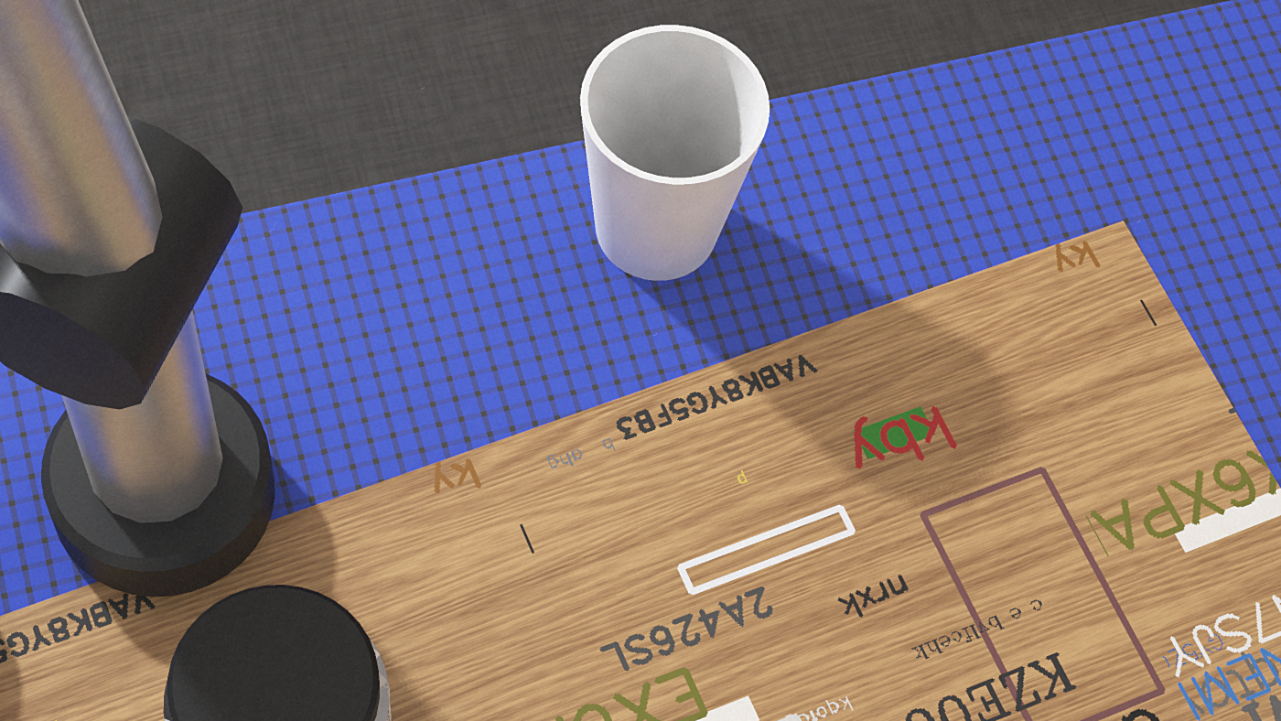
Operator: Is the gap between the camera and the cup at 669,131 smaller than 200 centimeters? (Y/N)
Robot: Y
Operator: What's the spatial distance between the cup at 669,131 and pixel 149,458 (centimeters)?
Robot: about 28.4 centimeters
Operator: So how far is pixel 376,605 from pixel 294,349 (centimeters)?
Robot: about 12.4 centimeters
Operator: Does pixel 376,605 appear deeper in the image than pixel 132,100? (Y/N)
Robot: N
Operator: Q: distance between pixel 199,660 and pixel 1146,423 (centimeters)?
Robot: about 43.1 centimeters
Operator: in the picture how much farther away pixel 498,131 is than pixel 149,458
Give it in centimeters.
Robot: about 97.5 centimeters
